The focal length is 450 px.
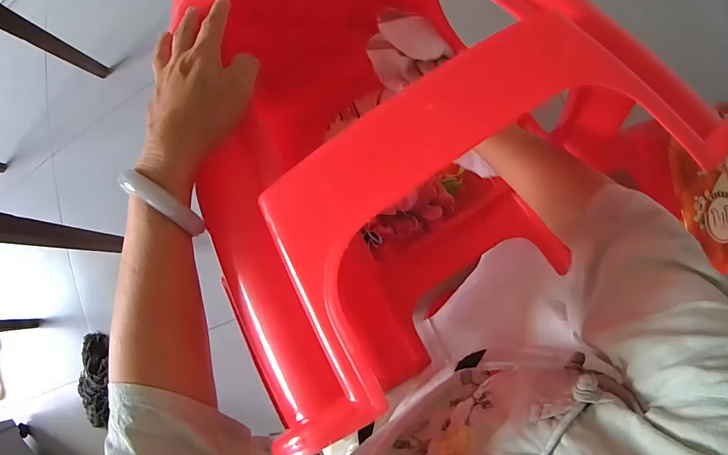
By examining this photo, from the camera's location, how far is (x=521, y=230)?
1.812 feet

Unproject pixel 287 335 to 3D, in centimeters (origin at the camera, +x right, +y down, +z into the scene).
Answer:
(-4.4, 6.1, 24.7)

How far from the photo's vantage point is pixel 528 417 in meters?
0.243

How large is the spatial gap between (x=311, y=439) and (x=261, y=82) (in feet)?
1.667

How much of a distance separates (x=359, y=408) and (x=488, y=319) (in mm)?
403

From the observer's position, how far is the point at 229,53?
56.4 centimetres

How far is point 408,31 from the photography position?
0.542m

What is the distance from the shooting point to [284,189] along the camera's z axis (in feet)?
0.810

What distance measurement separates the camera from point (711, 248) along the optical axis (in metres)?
0.539

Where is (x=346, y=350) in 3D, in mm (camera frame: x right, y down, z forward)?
(-9, 59, 212)

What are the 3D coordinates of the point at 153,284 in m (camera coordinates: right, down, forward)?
(-0.130, 0.035, 0.254)

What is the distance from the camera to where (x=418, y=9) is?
1.722 ft

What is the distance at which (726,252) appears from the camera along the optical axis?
1.741 ft

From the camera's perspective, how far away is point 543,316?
540 millimetres

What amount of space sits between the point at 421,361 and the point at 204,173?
37.0cm
